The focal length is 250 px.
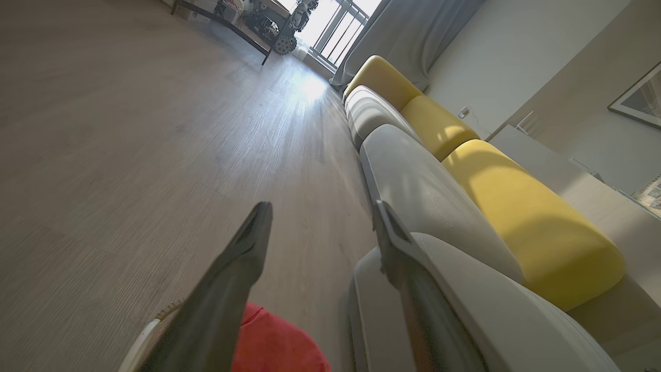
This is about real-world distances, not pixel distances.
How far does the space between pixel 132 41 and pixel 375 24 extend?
3.046m

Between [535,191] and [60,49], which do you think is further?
[535,191]

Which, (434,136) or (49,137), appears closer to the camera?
(49,137)

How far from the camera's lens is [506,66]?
7.835ft

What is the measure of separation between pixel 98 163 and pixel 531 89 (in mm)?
2719

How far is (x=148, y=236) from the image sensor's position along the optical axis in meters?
0.556

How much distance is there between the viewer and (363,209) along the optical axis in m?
1.315

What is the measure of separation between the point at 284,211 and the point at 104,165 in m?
0.521

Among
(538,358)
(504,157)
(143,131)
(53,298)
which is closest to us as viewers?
(53,298)

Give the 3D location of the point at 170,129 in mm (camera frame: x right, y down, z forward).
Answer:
(-545, -169, 863)

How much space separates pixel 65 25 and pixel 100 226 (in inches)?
38.11

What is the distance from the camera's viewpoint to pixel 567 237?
1.011 meters

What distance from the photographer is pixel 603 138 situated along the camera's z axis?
1.639m

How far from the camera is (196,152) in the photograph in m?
0.857

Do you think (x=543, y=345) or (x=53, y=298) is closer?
(x=53, y=298)

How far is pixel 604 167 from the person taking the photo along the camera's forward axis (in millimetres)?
1546

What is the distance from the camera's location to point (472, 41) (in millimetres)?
3160

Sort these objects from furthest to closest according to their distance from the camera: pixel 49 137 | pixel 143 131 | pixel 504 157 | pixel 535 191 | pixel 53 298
pixel 504 157 → pixel 535 191 → pixel 143 131 → pixel 49 137 → pixel 53 298

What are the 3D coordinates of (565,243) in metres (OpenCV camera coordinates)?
(0.976, 0.269, 1.005)

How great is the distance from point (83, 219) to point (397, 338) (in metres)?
0.682

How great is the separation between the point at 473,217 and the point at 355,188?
1.982 feet

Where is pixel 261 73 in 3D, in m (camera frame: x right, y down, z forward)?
(-0.529, -0.827, 1.978)

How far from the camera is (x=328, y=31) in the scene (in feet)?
11.981
